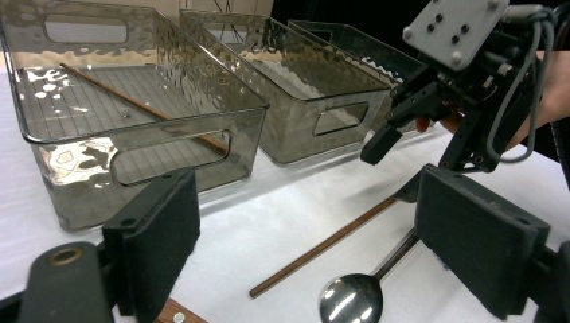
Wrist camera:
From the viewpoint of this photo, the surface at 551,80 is 195 millimeters away.
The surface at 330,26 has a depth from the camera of 569 millimeters.
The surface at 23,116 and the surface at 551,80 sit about 327 millimeters from each other.
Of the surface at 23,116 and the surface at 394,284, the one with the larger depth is the surface at 394,284.
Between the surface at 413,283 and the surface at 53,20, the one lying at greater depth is the surface at 53,20.
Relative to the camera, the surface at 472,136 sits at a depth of 209 millimeters.
